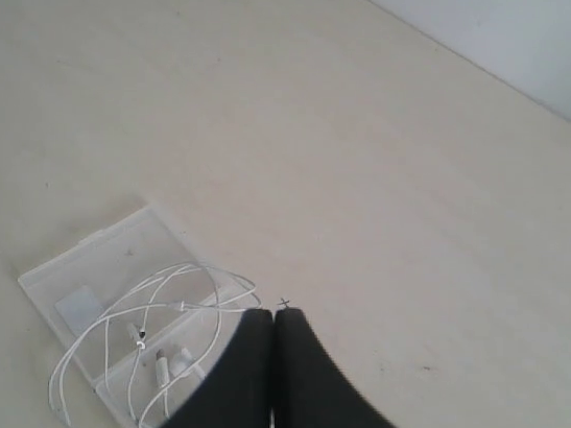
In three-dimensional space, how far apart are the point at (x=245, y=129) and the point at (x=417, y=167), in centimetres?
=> 16.4 cm.
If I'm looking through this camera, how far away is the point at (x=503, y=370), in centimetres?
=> 37.7 cm.
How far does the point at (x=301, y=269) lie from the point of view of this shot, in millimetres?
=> 397 mm.
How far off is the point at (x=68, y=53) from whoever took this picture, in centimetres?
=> 50.3 cm.
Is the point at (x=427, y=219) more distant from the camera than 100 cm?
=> No.
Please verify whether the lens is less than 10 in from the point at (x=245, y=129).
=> No.
